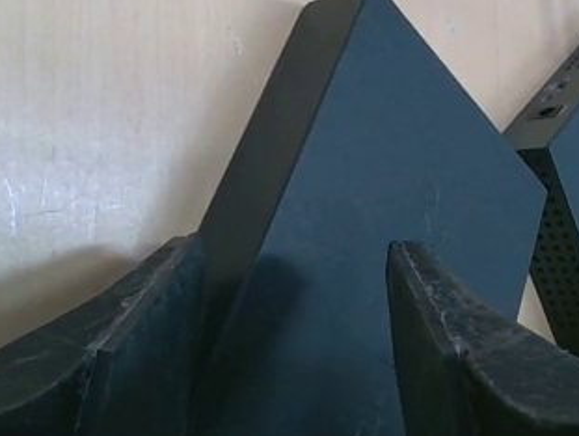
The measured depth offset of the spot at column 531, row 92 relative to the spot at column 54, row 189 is 5.2 inches.
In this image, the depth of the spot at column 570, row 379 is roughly 3.0 inches.
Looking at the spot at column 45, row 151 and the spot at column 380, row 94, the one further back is the spot at column 380, row 94.
